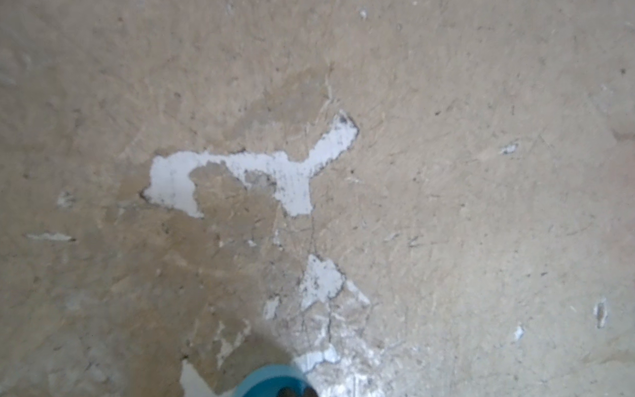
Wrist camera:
depth of the surface at (70, 388)
(Unit: inches) Roughly is fine.
About 3 inches from the camera.
Would the surface at (243, 331) be more than 8.4 inches from the camera in this shot? Reply YES or NO.
NO
In this image, which is closer: the surface at (542, 126) or the surface at (115, 316)?
The nearer one is the surface at (115, 316).
How far off is the surface at (209, 9) from whoever took this picture (inches)? Roughly is fine.
I'd estimate 4 inches.
